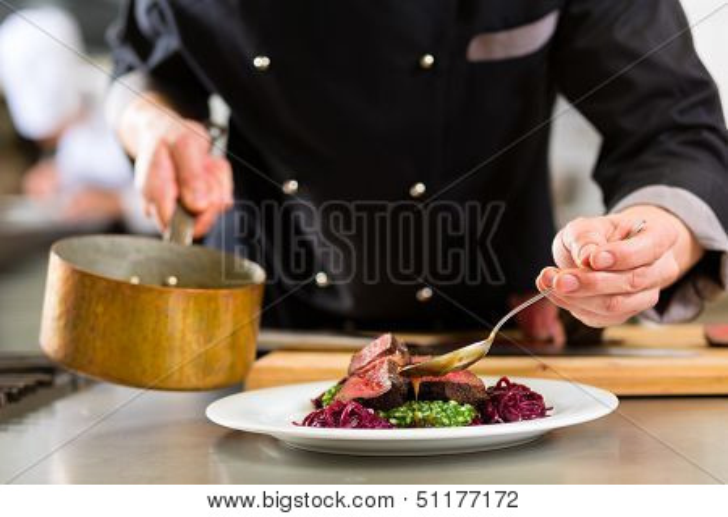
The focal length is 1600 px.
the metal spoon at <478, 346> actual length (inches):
7.9
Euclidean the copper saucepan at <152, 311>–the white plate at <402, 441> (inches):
10.6
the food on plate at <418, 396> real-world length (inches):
6.1
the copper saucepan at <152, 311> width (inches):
6.5
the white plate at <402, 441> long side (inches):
10.9
